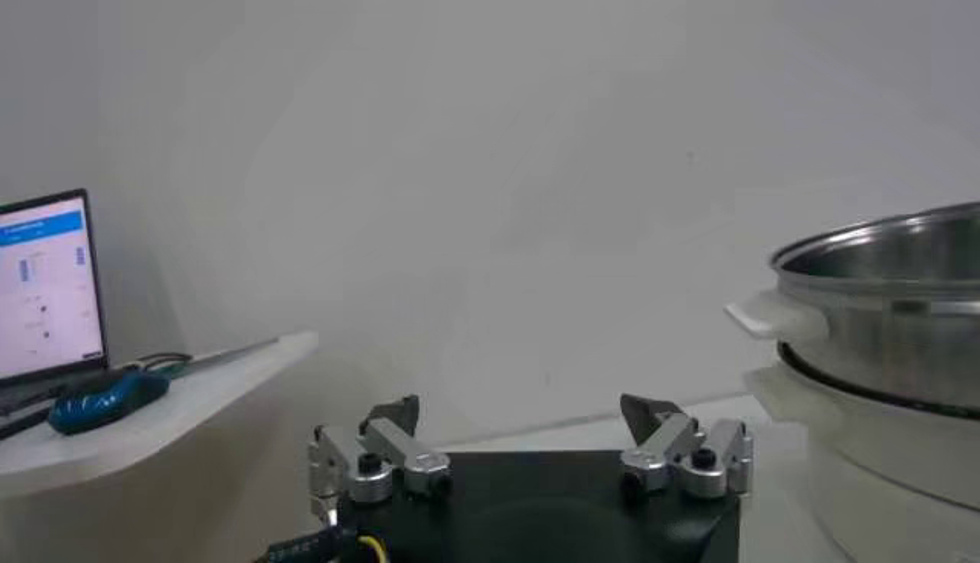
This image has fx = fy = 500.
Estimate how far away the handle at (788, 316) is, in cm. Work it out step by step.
Real span ~ 6.8 cm
Edges: (724, 310), (825, 320)
Span in the image = sqrt((825 - 724)**2 + (320 - 310)**2) = 101 px
Distance = focal length * real span / span in the image = 500 * 6.8 / 101 = 33.7 cm
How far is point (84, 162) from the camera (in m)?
0.75
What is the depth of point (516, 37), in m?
0.64
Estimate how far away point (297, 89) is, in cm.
69.1
